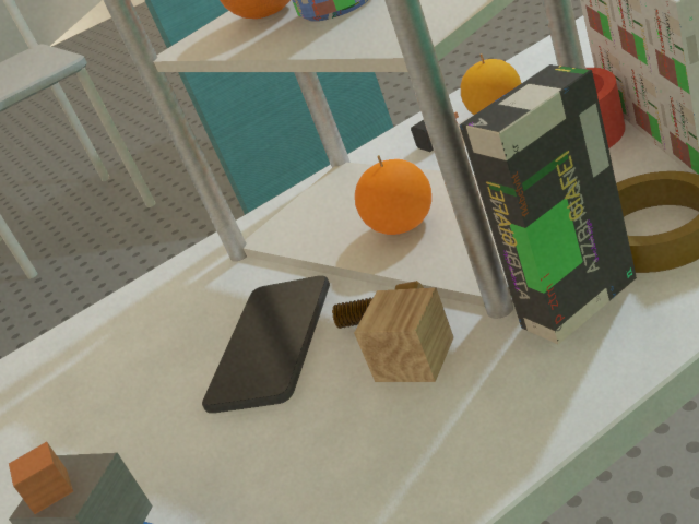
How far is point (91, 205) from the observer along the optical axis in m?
2.827

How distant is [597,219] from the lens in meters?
0.603

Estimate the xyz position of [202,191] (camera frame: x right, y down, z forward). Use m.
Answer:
(-0.132, -0.063, 0.832)

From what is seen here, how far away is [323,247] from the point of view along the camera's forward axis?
0.816 metres

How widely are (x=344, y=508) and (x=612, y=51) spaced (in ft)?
1.579

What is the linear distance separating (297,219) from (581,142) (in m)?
0.363

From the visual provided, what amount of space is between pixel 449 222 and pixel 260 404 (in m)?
0.231

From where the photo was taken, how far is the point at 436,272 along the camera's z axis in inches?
28.37

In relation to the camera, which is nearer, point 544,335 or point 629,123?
point 544,335

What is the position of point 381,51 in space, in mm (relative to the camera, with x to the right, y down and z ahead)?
(21, -138, 601)

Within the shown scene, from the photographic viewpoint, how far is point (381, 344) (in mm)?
623

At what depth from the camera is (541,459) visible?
0.536 m

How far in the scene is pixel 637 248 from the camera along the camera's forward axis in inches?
25.06

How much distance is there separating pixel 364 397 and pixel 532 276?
146 millimetres

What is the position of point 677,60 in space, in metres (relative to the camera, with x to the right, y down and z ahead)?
(0.243, -0.149, 0.669)

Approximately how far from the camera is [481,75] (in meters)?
0.905

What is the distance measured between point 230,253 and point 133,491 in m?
0.367

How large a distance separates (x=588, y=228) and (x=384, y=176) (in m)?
0.208

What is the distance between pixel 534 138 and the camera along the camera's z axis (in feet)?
1.804
